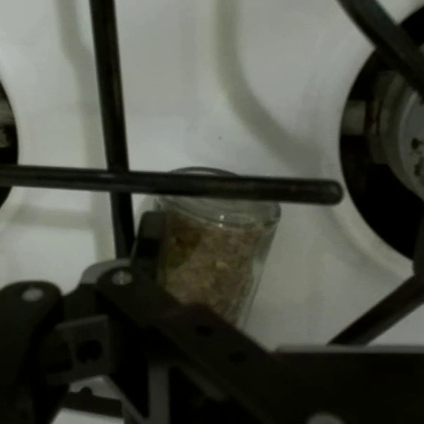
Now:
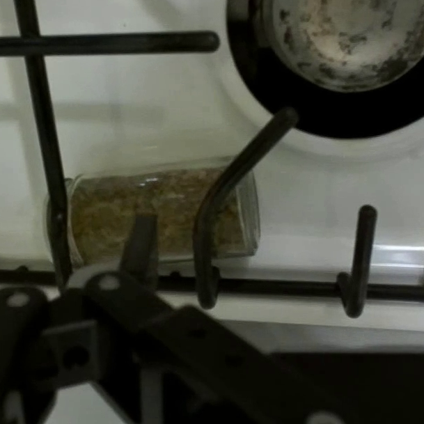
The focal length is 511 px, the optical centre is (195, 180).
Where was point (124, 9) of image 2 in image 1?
[220, 121]
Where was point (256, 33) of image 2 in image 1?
[371, 148]
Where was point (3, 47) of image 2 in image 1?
[86, 181]
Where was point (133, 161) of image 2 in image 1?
hidden
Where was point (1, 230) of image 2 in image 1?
hidden
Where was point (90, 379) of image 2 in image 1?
on the gripper
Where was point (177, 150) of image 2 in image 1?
[269, 274]
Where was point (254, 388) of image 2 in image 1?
on the gripper
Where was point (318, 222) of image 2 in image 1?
out of view
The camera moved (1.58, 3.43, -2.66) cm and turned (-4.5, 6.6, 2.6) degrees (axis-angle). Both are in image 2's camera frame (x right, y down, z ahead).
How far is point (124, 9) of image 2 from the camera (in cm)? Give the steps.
Match in image 1: (220, 121)
Lens distortion: small
Without the rotation = (220, 121) rotated by (4.5, -6.6, -2.6) degrees = (157, 80)
Shift in y = 80 - 9 = 71 px
Pixels from centre = 80 - 180 = -100 px
Depth = (focal length * move down - pixels from centre * move ahead) / shift = (511 * 3.43 - (-100) * (-2.66)) / 71 = (1752.73 - 266) / 71 = 1486.73 / 71 = 20.9 cm
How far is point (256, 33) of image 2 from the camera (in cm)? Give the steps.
Match in image 1: (371, 148)
Lens distortion: small
Without the rotation = (371, 148) rotated by (4.5, -6.6, -2.6) degrees = (306, 103)
Shift in y = 103 - 33 = 70 px
Pixels from centre = 103 - 180 = -77 px
Depth = (focal length * move down - pixels from centre * move ahead) / shift = (511 * 3.43 - (-77) * (-2.66)) / 70 = (1752.73 - 204.82) / 70 = 1547.91 / 70 = 22.1 cm
